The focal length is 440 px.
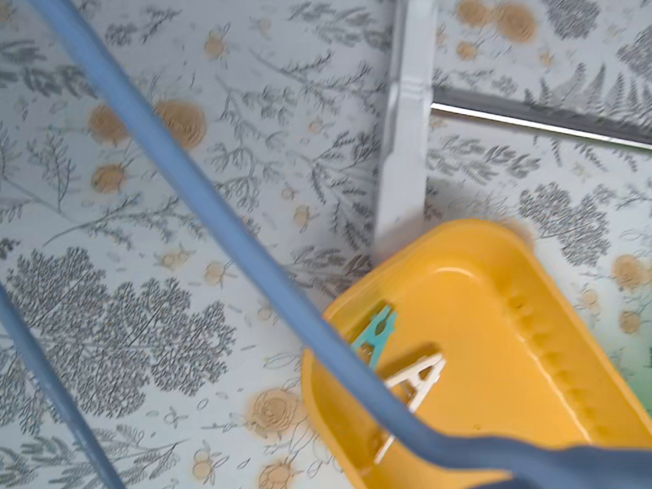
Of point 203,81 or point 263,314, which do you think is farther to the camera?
point 203,81

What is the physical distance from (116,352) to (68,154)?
13.0 centimetres

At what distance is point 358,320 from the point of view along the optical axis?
0.303 meters

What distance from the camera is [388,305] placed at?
0.311 metres

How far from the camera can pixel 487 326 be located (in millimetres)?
311

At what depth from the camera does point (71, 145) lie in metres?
0.354

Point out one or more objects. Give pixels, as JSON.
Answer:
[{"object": "thin pale blue hanger", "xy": [176, 169]}]

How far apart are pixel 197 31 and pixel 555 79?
29.2 cm

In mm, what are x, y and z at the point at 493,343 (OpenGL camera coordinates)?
(124, -69, -308)

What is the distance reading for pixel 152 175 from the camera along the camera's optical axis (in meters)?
0.348

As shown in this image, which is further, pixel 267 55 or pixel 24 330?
pixel 267 55

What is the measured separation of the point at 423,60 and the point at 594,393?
9.82 inches

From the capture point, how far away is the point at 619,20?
1.244 ft

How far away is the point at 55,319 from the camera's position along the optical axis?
0.326 meters

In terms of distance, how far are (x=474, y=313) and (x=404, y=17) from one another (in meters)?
0.210

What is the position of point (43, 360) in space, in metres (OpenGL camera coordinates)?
(-0.164, -0.067, -0.317)

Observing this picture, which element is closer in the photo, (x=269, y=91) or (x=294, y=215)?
(x=294, y=215)

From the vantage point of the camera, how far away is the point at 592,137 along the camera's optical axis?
0.348 meters
